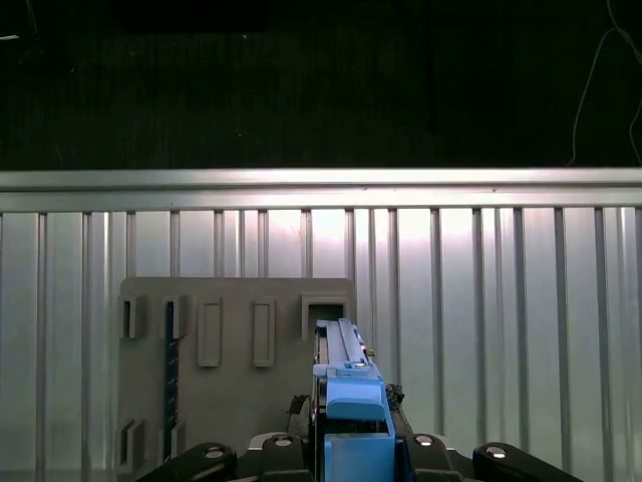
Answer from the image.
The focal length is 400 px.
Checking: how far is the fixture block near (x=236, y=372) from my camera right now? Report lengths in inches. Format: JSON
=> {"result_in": 13.6}
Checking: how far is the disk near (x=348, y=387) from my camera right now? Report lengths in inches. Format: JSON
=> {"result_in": 4.8}
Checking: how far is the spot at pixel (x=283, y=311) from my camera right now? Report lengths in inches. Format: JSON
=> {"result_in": 13.7}
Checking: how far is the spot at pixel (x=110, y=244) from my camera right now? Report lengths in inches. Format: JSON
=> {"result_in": 14.0}
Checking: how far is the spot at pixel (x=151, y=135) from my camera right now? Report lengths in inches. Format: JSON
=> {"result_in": 46.5}
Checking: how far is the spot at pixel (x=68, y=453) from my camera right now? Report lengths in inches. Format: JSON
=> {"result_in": 13.6}
